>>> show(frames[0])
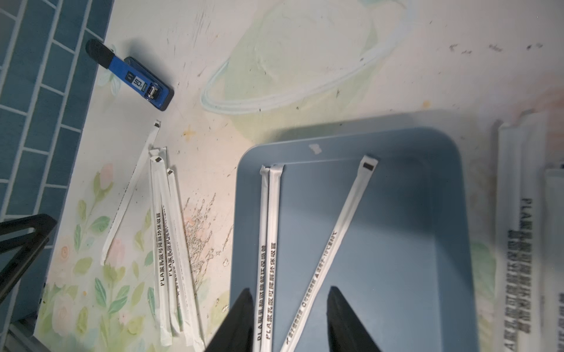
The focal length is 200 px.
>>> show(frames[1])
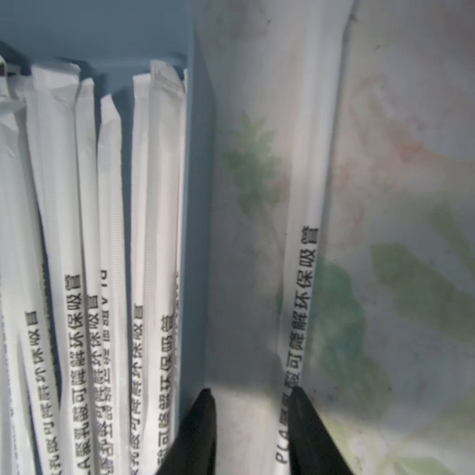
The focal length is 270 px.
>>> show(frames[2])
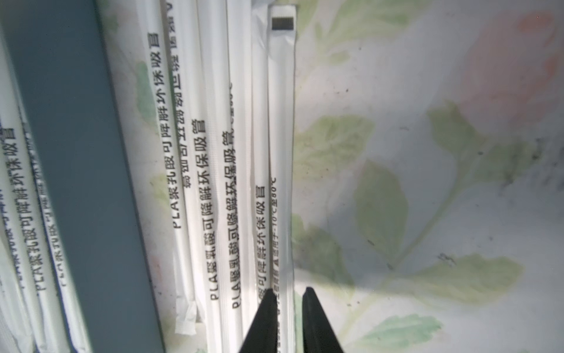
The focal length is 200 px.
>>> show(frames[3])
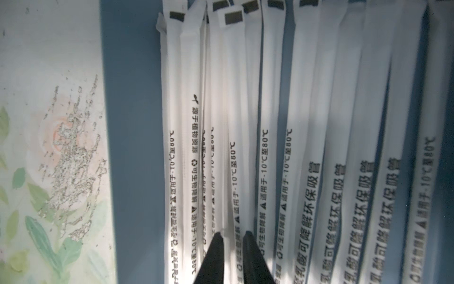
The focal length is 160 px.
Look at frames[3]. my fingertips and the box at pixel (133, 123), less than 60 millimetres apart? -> no
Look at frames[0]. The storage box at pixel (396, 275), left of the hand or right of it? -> right
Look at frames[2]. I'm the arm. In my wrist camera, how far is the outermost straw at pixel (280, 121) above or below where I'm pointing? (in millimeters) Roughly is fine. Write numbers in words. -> up by sixty-eight millimetres
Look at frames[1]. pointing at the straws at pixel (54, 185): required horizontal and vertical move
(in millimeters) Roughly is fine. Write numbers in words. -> left by seventy-eight millimetres and up by fifty-nine millimetres
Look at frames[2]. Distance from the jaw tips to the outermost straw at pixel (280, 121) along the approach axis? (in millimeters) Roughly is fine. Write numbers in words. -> thirty-seven millimetres
